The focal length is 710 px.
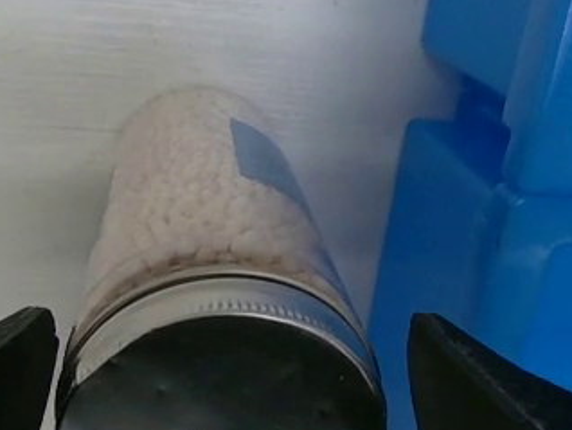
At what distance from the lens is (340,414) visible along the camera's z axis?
11.6cm

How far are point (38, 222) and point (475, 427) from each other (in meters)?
0.194

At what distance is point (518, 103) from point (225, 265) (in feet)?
0.235

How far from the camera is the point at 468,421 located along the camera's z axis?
0.340 feet

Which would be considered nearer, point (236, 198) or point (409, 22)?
point (236, 198)

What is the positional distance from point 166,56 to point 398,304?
0.114 m

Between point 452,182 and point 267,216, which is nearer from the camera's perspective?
point 267,216

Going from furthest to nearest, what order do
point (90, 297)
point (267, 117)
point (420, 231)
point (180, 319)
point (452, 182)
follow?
point (267, 117) > point (420, 231) > point (452, 182) > point (90, 297) > point (180, 319)

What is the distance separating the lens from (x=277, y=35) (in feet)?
0.783

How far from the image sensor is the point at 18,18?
0.225 meters

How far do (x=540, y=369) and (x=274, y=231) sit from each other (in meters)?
0.210

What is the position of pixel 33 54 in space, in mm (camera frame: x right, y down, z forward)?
(-83, -52, 230)

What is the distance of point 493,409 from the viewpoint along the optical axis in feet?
0.305

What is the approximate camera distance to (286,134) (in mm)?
253

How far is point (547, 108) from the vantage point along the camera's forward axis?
143 mm

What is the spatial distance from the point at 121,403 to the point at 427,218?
130mm

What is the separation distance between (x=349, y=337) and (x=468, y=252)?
0.205ft

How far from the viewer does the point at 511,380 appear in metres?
0.102

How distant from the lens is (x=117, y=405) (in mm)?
111

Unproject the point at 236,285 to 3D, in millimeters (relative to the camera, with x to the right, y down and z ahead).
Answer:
(-8, 12, 115)

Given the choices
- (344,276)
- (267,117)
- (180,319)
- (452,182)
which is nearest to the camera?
(180,319)

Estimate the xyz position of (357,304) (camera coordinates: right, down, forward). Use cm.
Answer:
(2.8, 3.6, 28.1)
